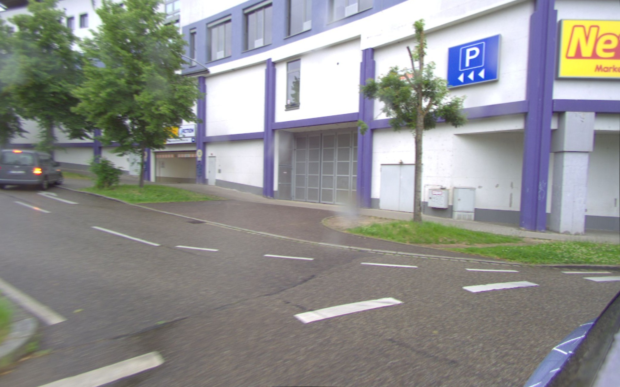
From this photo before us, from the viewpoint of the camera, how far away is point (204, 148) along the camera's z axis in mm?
24545

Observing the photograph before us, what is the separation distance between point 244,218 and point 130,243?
4.58 meters

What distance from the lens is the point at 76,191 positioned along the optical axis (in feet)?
51.7

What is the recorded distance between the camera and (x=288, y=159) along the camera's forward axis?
21.6 meters

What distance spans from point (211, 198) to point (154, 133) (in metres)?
4.29

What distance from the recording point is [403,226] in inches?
376

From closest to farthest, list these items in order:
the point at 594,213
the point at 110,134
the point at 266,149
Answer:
the point at 594,213 < the point at 110,134 < the point at 266,149

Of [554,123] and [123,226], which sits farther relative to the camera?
[554,123]

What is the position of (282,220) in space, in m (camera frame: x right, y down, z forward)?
(-0.80, 1.01, 10.84)

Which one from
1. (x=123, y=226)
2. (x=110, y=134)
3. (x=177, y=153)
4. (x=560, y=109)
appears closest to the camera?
(x=123, y=226)

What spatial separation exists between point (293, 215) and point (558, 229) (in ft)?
30.7

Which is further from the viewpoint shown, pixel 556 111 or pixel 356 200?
pixel 356 200

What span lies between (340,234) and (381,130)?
8122mm

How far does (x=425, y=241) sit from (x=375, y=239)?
1408 millimetres

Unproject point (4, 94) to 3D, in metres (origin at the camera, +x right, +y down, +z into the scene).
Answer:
(-24.79, -7.53, 26.39)

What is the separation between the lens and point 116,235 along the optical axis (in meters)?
7.48

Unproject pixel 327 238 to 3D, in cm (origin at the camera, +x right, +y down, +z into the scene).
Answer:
(59, 125, 856)

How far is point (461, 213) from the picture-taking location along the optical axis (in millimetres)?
12889

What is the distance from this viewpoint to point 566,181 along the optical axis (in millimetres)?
10941

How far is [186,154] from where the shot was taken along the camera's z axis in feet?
85.7

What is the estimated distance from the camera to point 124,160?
3003 centimetres

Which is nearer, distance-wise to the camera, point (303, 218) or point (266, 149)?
point (303, 218)

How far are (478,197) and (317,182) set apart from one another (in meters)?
9.94
